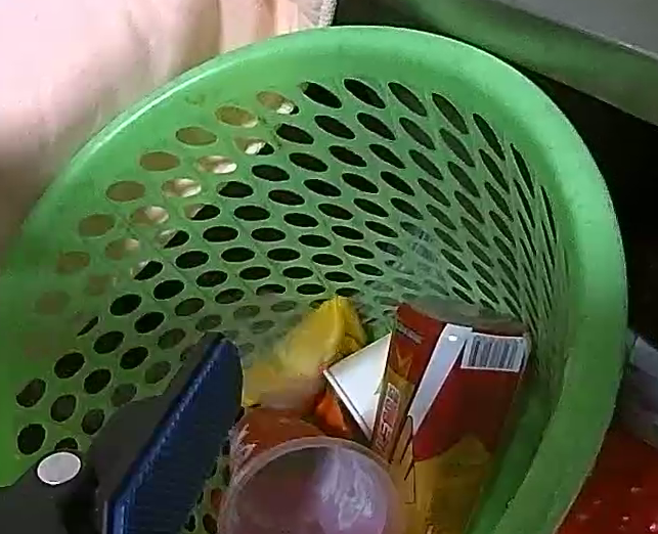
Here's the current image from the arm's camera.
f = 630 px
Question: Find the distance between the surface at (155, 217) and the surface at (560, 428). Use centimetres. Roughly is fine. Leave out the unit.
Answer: 24

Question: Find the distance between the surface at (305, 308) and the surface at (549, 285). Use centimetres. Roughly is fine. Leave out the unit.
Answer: 19

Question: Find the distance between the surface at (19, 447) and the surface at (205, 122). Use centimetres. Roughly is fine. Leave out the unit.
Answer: 18

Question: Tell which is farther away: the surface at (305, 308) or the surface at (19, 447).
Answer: surface at (305, 308)

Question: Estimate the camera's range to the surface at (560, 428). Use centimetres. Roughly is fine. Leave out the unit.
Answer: 15

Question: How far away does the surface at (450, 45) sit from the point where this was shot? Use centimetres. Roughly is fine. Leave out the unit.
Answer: 23

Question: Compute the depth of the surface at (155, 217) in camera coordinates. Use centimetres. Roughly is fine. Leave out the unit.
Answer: 33

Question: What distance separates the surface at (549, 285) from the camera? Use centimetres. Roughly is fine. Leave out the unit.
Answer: 25

